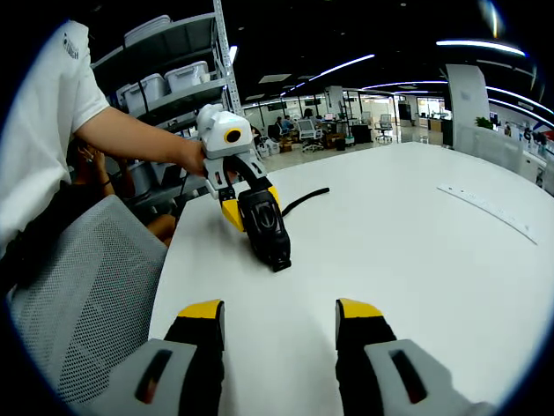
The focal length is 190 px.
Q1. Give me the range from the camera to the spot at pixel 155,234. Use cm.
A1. 75.1 centimeters

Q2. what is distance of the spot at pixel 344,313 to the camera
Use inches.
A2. 3.2 inches

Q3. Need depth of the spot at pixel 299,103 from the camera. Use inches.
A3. 210.7 inches

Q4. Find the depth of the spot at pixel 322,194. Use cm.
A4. 39.5 centimeters

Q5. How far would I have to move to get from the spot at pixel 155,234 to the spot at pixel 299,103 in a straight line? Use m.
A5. 5.936 meters

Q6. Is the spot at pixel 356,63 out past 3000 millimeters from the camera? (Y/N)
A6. Y

